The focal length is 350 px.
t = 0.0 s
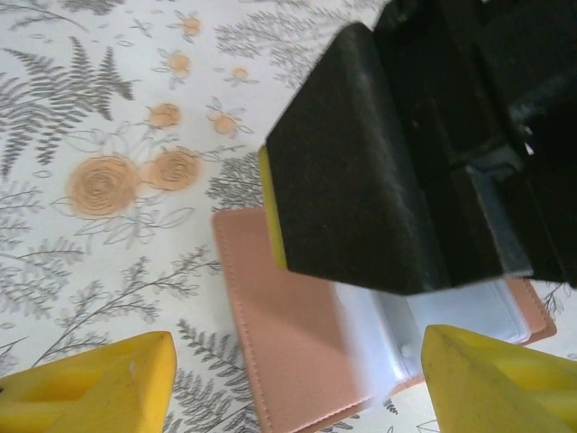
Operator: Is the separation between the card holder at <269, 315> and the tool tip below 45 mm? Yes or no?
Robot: No
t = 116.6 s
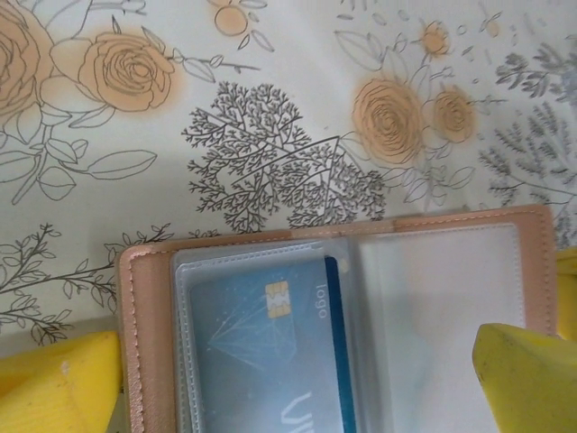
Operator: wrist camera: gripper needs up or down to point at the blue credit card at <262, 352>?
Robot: down
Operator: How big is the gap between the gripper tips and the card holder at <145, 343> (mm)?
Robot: 48
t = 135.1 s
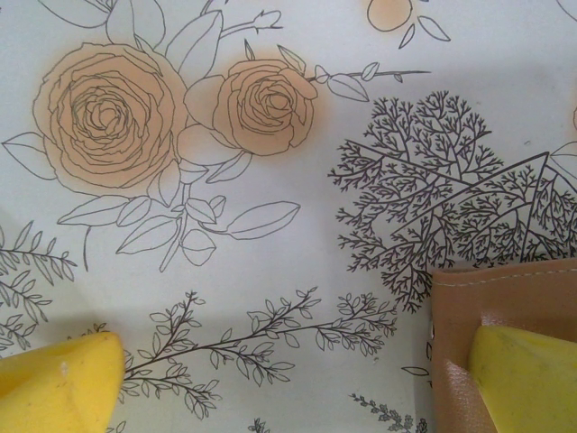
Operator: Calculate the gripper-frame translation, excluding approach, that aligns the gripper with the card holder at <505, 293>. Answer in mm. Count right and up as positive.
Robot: 55, 13
